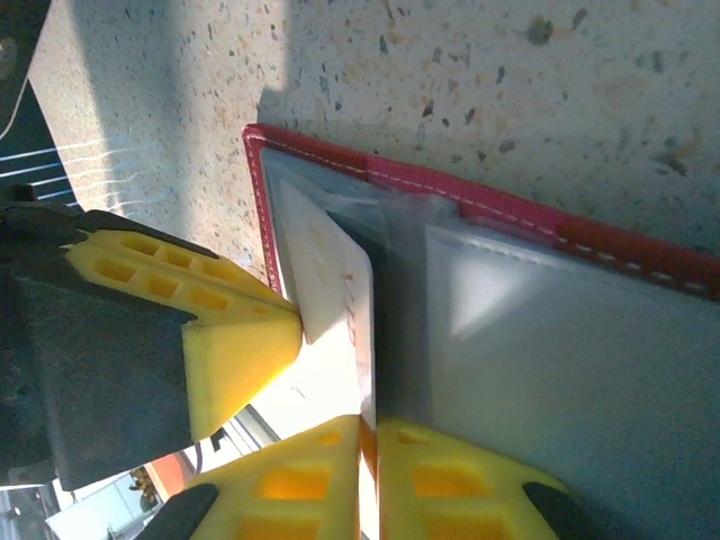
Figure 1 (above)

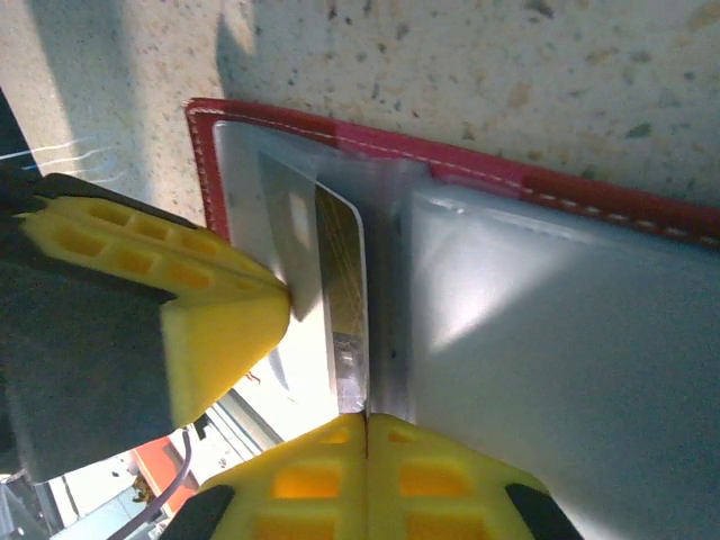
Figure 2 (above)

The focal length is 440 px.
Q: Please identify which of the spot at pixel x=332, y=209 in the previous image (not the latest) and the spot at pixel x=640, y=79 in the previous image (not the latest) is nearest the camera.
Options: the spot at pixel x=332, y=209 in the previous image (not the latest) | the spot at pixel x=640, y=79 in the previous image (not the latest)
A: the spot at pixel x=640, y=79 in the previous image (not the latest)
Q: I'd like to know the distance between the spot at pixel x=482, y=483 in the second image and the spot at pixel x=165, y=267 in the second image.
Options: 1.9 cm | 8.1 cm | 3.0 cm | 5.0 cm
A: 8.1 cm
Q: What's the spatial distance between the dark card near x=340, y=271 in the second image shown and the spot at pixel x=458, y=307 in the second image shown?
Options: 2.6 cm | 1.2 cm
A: 2.6 cm
